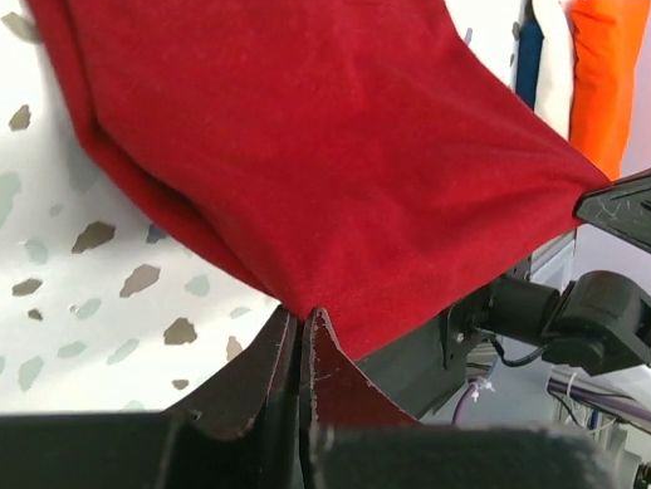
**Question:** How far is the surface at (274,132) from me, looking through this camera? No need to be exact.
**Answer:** 9in or so.

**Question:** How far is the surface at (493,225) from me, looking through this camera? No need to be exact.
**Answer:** 9in or so.

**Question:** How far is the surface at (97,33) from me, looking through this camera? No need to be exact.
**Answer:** 7in or so.

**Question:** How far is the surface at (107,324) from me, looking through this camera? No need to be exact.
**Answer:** 9in or so.

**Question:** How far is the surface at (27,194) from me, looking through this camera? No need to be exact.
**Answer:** 7in or so.

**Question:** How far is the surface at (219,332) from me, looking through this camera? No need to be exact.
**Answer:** 11in or so.

